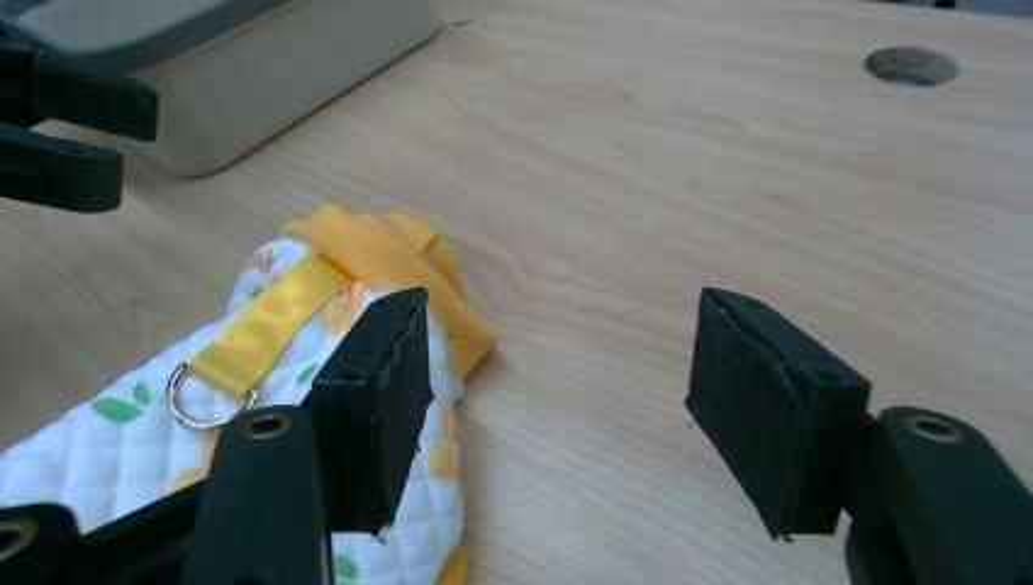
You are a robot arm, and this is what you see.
Q1. What depth does the camera see the cloth at, in centimeters?
A1. roughly 14.3 cm

Q2. The yellow strap @ [237, 359] is how far from the camera, in centimeters?
A2. roughly 15.9 cm

